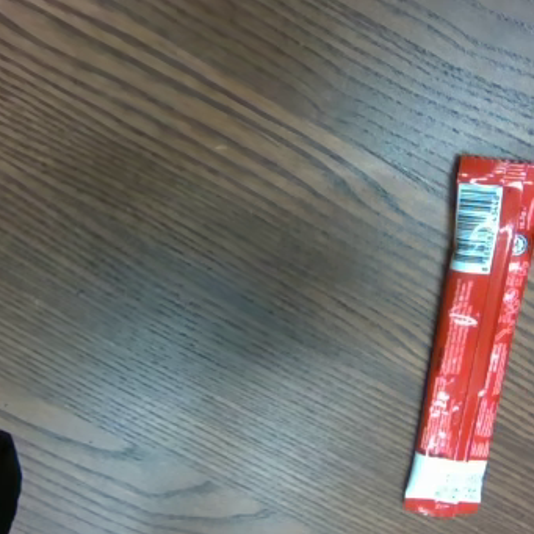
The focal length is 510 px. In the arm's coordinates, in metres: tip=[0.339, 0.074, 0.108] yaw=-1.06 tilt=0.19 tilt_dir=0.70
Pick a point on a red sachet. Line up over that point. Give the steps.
Red sachet: at (483, 335)
Going straight down, the gripper lands at: (288, 285)
Offset right in the image ≈ 0.078 m
Offset up in the image ≈ -0.018 m
Image right, in the arm's axes = (cos(yaw), sin(yaw)) = (cos(-1.06), sin(-1.06)) = (0.489, -0.872)
Image up, in the arm's axes = (-sin(yaw), cos(yaw)) = (0.872, 0.489)
Move = offset right × image right + offset up × image up = 0.078 × (0.489, -0.872) + (-0.018) × (0.872, 0.489) = (0.022, -0.077) m
New position = tip + move = (0.339, 0.074) + (0.022, -0.077) = (0.361, -0.003) m
Length of the move = √(0.022² + (-0.077)²) = 0.080 m
Already lined up (within 0.02 m)? 0.080 ≥ 0.02, so no
